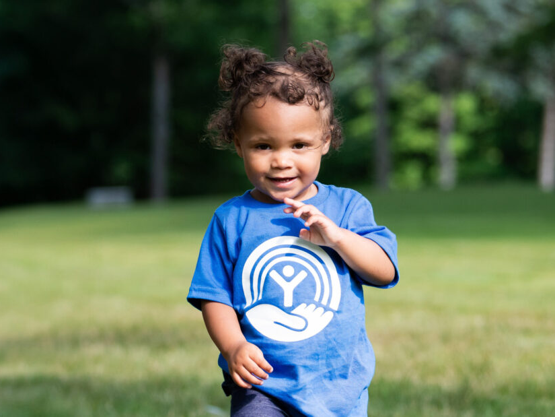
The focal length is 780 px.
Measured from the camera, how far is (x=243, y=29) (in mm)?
32313

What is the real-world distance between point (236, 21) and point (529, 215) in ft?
58.7

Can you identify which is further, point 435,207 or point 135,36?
point 135,36

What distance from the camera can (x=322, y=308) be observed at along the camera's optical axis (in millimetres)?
2333

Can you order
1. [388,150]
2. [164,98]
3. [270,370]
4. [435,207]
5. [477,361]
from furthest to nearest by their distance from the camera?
1. [388,150]
2. [164,98]
3. [435,207]
4. [477,361]
5. [270,370]

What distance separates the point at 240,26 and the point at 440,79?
418 inches

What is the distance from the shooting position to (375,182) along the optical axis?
3690 cm

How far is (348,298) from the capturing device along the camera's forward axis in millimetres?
2383

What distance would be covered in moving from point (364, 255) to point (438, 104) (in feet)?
132

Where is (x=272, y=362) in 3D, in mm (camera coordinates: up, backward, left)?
(-456, -2320, 14)

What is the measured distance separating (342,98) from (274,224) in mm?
39528

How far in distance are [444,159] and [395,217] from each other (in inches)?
816

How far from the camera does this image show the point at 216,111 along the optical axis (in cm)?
251

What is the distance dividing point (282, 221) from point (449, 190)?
72.0 feet

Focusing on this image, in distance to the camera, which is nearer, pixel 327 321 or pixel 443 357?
pixel 327 321

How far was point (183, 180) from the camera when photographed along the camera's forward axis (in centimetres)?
3958

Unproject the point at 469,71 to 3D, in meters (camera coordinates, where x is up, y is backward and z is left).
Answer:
(6.43, -36.63, -9.03)

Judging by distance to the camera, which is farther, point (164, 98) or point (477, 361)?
point (164, 98)

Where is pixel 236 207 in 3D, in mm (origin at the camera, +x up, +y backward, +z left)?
(2, -2439, 127)

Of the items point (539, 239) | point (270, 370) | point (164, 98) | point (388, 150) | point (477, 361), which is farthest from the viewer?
point (388, 150)

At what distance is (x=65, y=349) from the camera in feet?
18.2

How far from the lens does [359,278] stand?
2421 mm

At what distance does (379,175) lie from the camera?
114 feet
